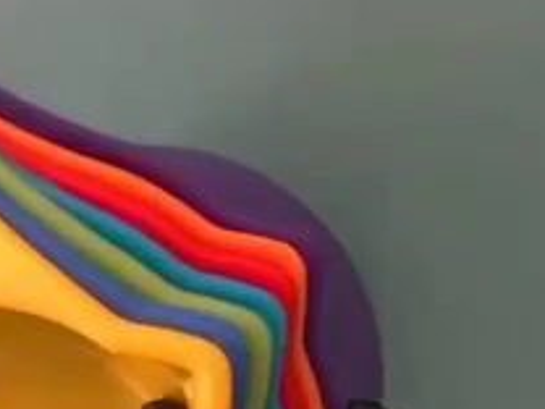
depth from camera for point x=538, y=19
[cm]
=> Approx. 14.9 centimetres.
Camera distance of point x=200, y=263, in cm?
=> Approx. 9.7 centimetres.
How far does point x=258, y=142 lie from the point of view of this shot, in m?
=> Approx. 0.160 metres.
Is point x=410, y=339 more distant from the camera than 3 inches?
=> Yes.
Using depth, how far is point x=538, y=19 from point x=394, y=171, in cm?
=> Approx. 3.4 centimetres.
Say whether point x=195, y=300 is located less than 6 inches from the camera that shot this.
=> Yes.
